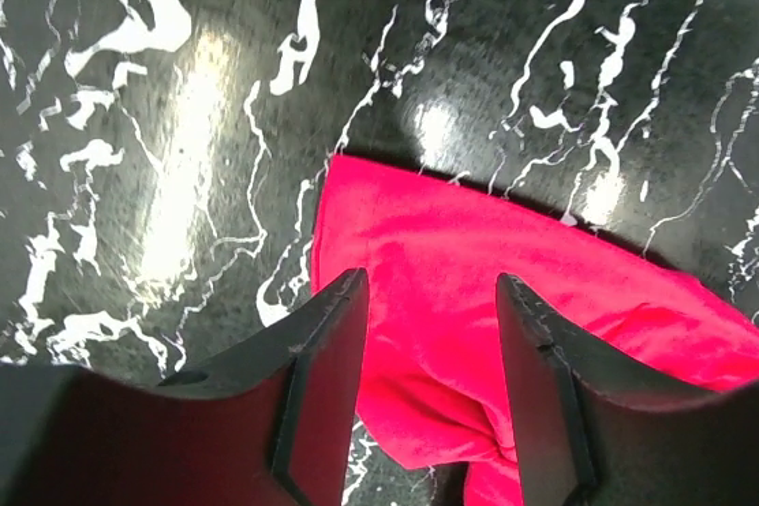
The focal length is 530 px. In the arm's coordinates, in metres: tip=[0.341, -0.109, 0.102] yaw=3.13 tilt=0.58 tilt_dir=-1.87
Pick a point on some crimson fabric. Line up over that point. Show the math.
Crimson fabric: at (434, 242)
Going straight down, the gripper lands at: (398, 206)
Offset right in the picture ≈ 0.016 m
Offset up in the picture ≈ -0.018 m
Picture right, in the arm's axes = (cos(yaw), sin(yaw)) = (cos(3.13), sin(3.13)) = (-1.000, 0.012)
Picture up, in the arm's axes = (-sin(yaw), cos(yaw)) = (-0.012, -1.000)
Move = offset right × picture right + offset up × picture up = 0.016 × (-1.000, 0.012) + (-0.018) × (-0.012, -1.000) = (-0.016, 0.018) m
New position = tip + move = (0.341, -0.109) + (-0.016, 0.018) = (0.325, -0.091) m
Length of the move = √((-0.016)² + 0.018²) = 0.024 m
Lined up already (within 0.02 m)? 0.024 ≥ 0.02, so no
